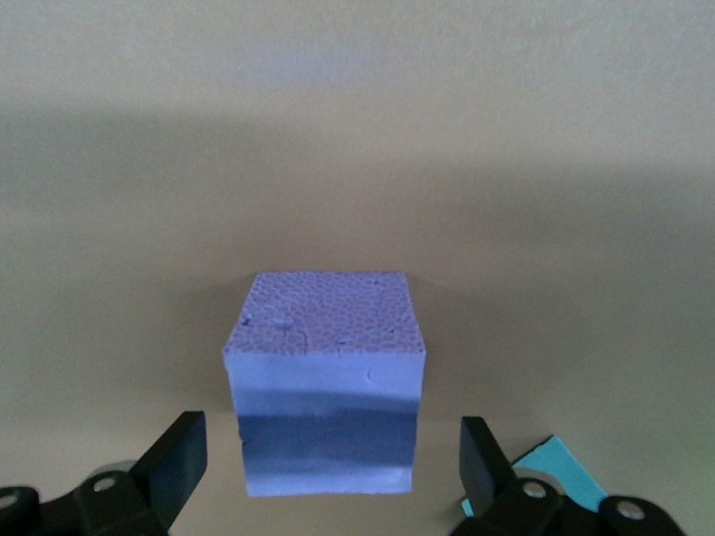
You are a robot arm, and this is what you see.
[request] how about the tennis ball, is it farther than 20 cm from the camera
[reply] I don't see the tennis ball anywhere in the frame.
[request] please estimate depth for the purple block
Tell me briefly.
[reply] The camera is 13 cm from the purple block.
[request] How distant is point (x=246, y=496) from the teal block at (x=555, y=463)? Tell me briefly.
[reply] About 17 cm, straight-line.
